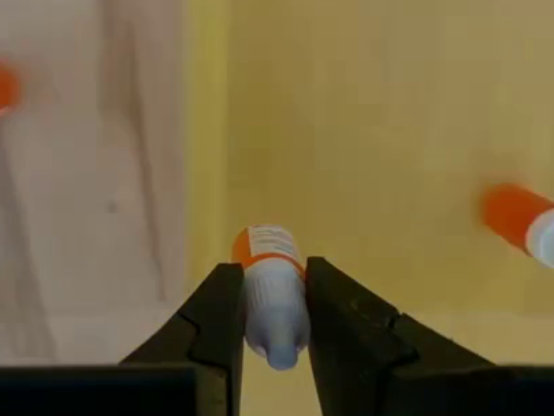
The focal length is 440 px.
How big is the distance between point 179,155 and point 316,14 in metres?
0.061

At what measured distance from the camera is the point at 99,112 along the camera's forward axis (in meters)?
0.135

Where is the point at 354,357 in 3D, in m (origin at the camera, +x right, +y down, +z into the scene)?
(0.012, 0.023, 0.070)

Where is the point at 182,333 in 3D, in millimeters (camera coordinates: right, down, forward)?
(-14, 19, 65)

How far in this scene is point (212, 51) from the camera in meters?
0.134

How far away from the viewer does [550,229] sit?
0.136 metres

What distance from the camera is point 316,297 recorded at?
88 mm

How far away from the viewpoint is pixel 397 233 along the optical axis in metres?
0.167

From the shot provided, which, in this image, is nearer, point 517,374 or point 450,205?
point 517,374

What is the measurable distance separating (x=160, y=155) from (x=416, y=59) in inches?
3.46

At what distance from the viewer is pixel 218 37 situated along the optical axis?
0.133 m

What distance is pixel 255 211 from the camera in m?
0.156

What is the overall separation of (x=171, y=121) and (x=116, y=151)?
0.021m

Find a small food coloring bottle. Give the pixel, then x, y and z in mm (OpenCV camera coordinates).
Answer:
(267, 255), at (-2, 11, 100)

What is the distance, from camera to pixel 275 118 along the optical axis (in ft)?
0.475

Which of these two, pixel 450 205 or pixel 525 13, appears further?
pixel 450 205

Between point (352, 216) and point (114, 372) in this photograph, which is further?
point (352, 216)

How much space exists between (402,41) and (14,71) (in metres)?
0.121
